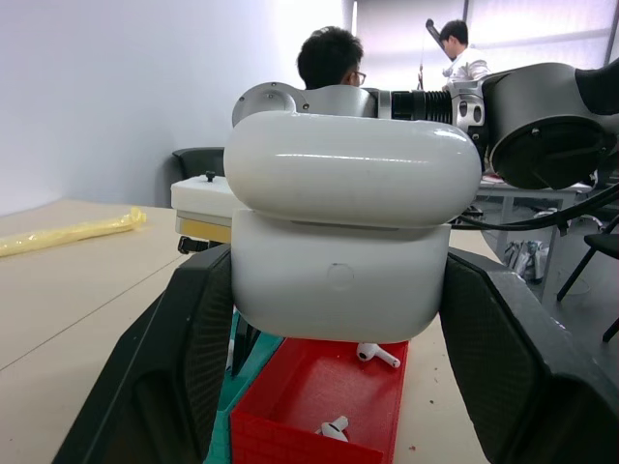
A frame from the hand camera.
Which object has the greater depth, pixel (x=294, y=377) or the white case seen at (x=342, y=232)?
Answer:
pixel (x=294, y=377)
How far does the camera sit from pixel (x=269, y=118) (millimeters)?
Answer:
80
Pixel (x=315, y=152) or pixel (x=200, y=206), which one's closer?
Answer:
pixel (x=315, y=152)
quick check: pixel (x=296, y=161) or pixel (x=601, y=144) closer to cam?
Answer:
pixel (x=296, y=161)
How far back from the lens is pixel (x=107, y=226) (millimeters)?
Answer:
654
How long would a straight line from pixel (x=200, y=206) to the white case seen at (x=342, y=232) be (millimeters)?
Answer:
140
